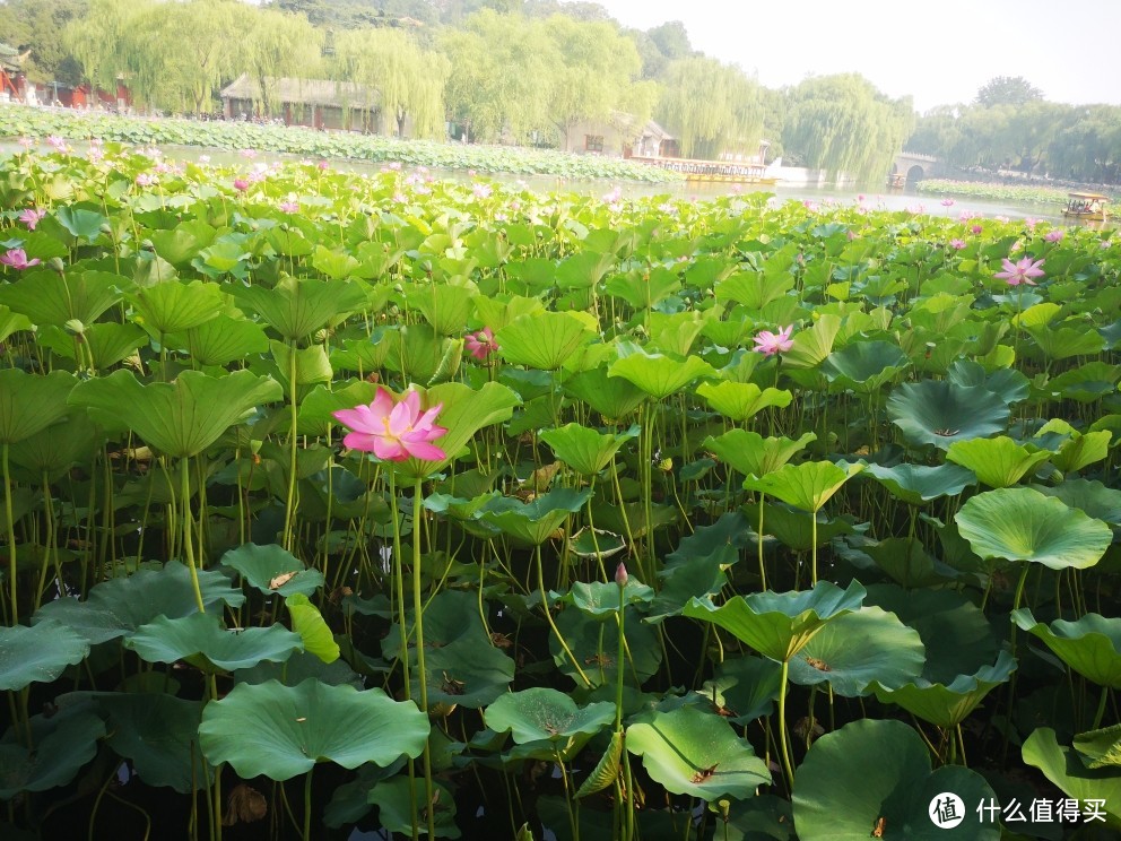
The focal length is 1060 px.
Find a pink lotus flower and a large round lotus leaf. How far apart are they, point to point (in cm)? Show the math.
Pink lotus flower: at (393, 428), depth: about 193.2 cm
Large round lotus leaf: at (307, 729), depth: about 192.6 cm
Gap across the image: about 56.6 cm
Depth gap = 193.2 - 192.6 = 0.6 cm
Total distance = sqrt(gap across the image^2 + depth gap^2) = sqrt(56.6^2 + 0.6^2) = 56.6 cm
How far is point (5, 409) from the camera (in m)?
1.999
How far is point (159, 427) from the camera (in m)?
1.983
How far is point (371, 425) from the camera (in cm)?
193.0
